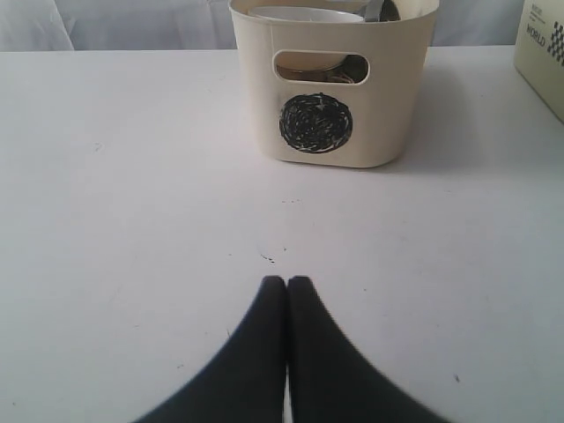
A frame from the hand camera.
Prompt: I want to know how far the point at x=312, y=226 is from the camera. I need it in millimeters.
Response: ~361mm

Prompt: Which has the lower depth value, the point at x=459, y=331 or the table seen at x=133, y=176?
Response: The point at x=459, y=331

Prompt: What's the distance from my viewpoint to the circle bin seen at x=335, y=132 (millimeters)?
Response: ~393mm

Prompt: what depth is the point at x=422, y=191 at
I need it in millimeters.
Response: ~392mm

